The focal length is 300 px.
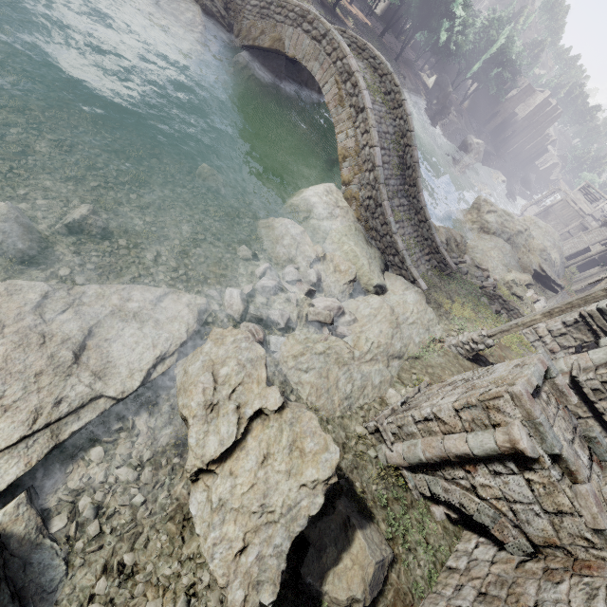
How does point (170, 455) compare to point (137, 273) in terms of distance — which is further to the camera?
point (137, 273)

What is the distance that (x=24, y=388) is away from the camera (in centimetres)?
470

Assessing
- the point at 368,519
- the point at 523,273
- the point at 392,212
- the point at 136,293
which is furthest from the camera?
the point at 523,273

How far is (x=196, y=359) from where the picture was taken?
226 inches

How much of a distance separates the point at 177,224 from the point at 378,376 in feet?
25.0

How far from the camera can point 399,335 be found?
33.9 feet

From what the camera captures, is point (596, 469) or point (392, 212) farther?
point (392, 212)

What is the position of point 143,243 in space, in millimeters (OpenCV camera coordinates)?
(-4361, -1643, 8281)

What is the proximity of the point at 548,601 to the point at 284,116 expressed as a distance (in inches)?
804

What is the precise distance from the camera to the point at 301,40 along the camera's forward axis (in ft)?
42.8

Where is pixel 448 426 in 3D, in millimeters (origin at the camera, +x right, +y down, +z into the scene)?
(2811, 2387, 5898)

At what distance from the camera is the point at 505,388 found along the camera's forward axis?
17.0 feet

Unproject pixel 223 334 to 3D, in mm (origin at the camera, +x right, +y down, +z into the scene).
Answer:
(-1635, 629, 6191)

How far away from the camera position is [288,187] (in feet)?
46.0

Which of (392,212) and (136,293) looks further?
(392,212)

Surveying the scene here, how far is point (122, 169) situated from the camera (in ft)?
31.1

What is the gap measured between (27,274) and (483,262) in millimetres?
21023

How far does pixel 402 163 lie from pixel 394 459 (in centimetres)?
1370

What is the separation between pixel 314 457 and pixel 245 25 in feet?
62.9

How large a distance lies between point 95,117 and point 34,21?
4.33m

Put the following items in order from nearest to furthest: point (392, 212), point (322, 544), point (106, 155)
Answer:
1. point (322, 544)
2. point (106, 155)
3. point (392, 212)

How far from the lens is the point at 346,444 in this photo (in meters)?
7.04

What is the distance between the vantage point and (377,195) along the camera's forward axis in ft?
41.9
